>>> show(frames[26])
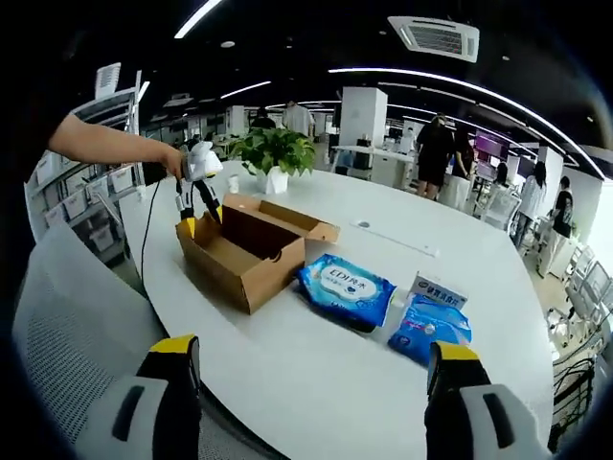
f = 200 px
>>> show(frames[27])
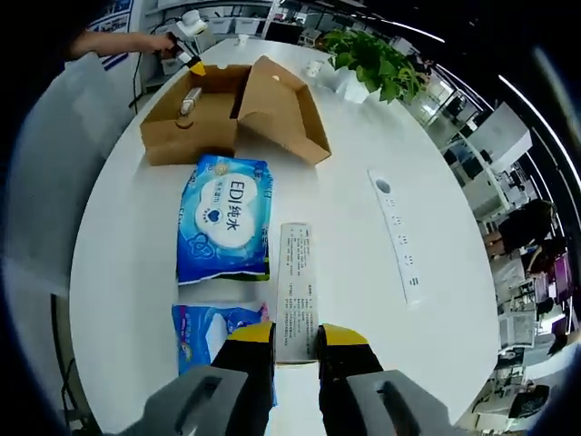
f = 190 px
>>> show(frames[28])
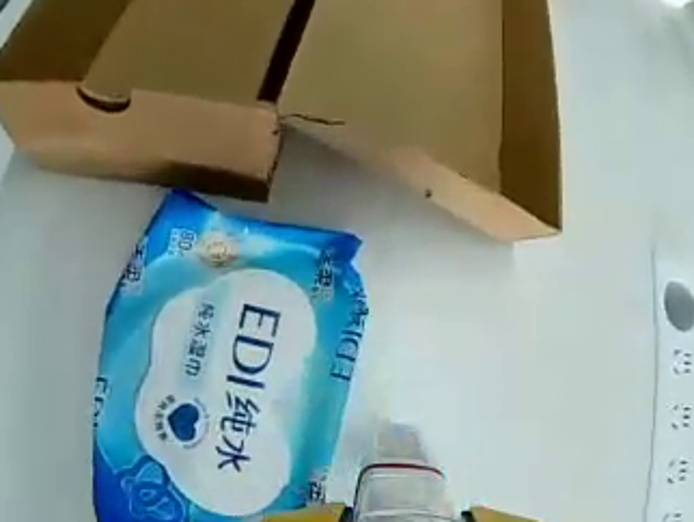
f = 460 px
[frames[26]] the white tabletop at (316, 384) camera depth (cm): 23.2
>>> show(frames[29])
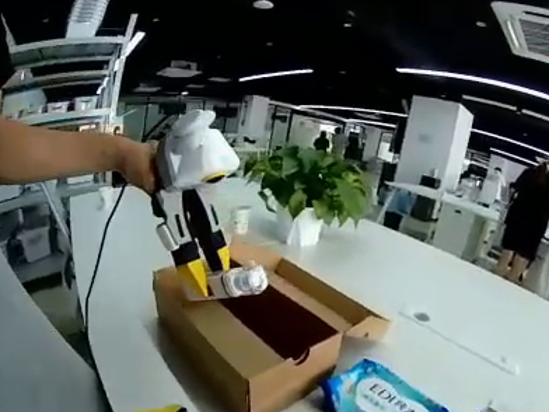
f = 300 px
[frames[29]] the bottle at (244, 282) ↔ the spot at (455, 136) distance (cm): 584.1
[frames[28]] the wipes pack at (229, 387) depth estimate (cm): 18.8
